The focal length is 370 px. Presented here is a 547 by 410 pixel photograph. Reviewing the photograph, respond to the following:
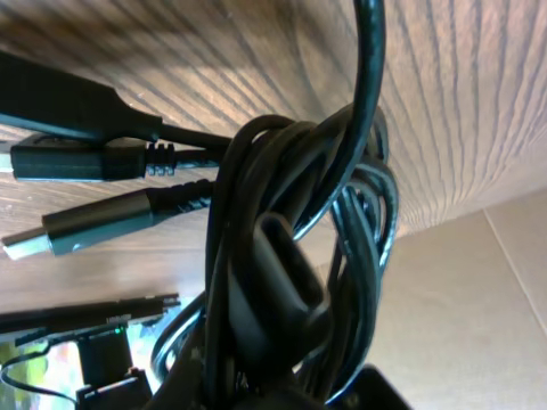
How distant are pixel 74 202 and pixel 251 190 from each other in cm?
11.9

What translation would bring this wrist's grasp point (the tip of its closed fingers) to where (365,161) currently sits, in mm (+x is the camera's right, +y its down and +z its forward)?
(35, -46, 10)

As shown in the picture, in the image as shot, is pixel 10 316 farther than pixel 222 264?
Yes

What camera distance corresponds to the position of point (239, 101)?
130 mm

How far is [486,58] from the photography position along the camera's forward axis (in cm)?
15.9

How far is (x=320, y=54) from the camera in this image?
119 mm

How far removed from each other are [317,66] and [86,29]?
7.2 centimetres

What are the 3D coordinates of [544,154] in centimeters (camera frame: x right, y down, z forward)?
(28.0, -5.3, 41.0)

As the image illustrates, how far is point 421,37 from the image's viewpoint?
12.9cm

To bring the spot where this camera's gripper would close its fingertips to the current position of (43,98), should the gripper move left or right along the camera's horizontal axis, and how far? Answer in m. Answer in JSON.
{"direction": "left", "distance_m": 0.039}

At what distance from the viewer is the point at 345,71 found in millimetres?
133

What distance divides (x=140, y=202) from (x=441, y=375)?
0.87 m

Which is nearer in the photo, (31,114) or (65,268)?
(31,114)

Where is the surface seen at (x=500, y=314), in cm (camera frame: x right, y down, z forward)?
(44.7, 21.8, 77.0)

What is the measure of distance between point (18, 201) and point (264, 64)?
0.378 feet

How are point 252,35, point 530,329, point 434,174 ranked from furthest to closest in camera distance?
point 530,329 > point 434,174 > point 252,35

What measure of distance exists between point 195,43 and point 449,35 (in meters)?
0.09

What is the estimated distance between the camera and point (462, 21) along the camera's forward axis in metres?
0.13

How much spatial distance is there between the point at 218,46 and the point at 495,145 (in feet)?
0.91

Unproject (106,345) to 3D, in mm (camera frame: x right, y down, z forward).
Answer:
(-206, 174, 438)

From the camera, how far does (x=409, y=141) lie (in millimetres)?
229

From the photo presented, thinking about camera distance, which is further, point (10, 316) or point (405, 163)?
point (10, 316)

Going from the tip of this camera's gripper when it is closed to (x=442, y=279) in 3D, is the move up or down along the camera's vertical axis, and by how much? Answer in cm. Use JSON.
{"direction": "down", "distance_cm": 12.5}

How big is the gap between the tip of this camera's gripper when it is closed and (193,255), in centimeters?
26.8

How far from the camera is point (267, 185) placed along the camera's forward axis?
3.19 inches

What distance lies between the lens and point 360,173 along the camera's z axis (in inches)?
4.11

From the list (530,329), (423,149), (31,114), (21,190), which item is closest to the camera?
(31,114)
